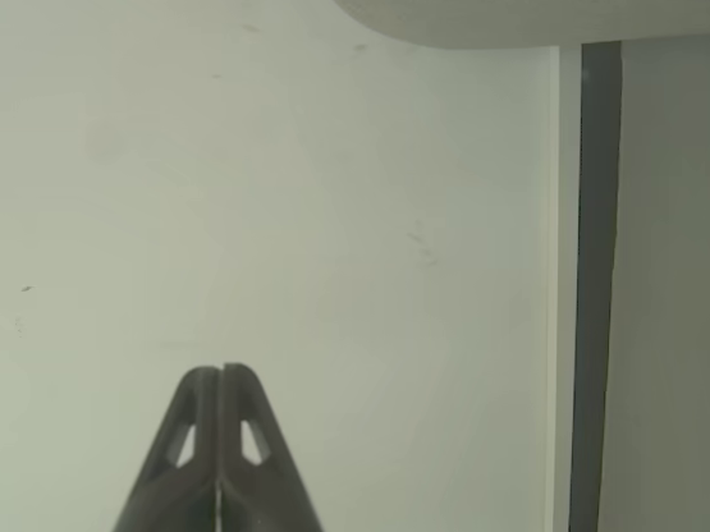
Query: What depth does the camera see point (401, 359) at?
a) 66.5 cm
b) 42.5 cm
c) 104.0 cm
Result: a) 66.5 cm
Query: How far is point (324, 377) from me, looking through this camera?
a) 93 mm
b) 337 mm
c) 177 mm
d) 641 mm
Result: d) 641 mm
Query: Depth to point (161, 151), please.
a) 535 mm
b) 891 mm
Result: a) 535 mm
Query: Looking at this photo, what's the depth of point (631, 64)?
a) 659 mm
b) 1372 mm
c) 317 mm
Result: a) 659 mm
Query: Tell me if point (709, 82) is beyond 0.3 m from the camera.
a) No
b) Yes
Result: b) Yes
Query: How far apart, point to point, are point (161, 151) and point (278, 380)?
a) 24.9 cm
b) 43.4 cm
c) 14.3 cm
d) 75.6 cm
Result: a) 24.9 cm
